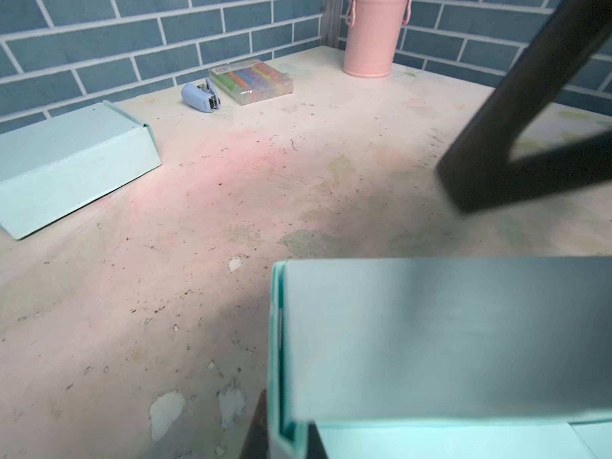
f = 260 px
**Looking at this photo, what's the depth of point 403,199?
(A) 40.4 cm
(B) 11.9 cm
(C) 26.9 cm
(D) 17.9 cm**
C

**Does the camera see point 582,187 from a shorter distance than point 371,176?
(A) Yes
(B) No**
A

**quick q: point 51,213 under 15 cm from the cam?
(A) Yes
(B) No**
B

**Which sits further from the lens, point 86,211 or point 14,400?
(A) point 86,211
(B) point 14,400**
A

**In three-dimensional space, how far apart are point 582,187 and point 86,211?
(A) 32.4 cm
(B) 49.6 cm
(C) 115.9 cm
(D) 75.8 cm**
A

